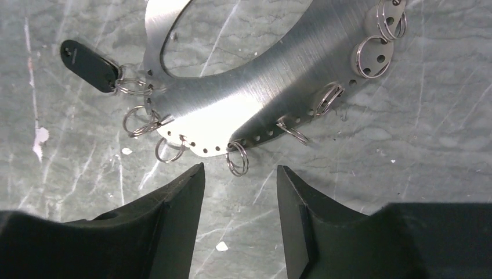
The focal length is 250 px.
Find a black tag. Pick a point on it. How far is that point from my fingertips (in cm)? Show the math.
Where the fingertips would meet: pixel (240, 170), depth: about 14.9 cm
Black tag: pixel (84, 62), depth: about 17.7 cm
Forward = object depth - fingertip depth = 17.7 - 14.9 = 2.8 cm
Right of the fingertips: about -11.2 cm
Down from the fingertips: about -7.2 cm
Distance = sqrt(forward^2 + right^2 + down^2) = sqrt(2.8^2 + (-11.2)^2 + (-7.2)^2) = 13.6 cm
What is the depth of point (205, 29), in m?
0.158
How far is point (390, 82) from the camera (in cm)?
14.4
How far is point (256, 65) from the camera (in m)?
0.157
